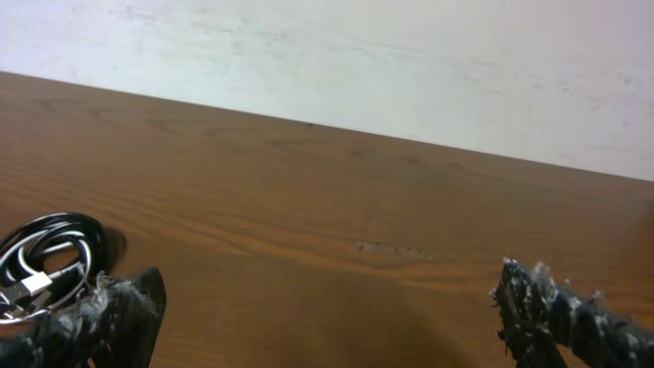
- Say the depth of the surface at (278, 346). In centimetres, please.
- 24.9 centimetres
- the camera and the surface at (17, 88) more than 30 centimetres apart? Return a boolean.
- True
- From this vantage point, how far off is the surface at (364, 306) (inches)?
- 11.3 inches
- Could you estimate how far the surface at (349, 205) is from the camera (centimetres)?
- 40.6 centimetres
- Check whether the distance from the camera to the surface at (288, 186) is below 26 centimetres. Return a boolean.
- False
